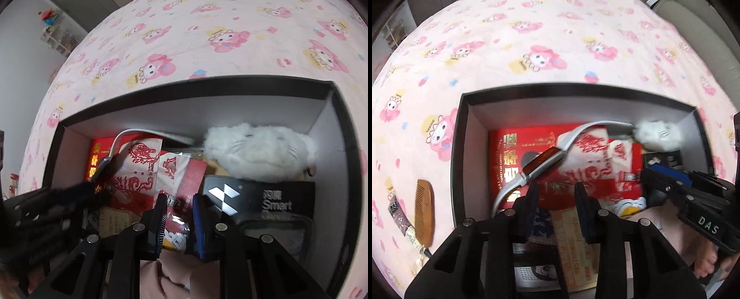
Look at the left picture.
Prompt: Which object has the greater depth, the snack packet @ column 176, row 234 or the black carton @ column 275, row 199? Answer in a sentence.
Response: Of the snack packet @ column 176, row 234 and the black carton @ column 275, row 199, the one with the larger depth is the snack packet.

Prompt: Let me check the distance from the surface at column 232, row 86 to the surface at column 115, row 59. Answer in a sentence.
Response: The estimated distance from the surface at column 115, row 59 to the surface at column 232, row 86 is 39.2 centimetres.

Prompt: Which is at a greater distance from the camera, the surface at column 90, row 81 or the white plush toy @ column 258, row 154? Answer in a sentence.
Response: Between the surface at column 90, row 81 and the white plush toy @ column 258, row 154, the object deeper in the scene is the surface at column 90, row 81.

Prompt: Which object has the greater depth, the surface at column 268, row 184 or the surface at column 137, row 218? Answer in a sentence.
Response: For the surface at column 268, row 184 versus the surface at column 137, row 218, the deeper object is the surface at column 137, row 218.

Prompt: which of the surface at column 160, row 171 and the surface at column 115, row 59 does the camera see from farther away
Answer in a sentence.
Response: Comparing the surface at column 160, row 171 with the surface at column 115, row 59, the object at greater depth is the surface at column 115, row 59.

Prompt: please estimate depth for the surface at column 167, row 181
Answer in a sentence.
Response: The depth of the surface at column 167, row 181 is 14.4 centimetres.

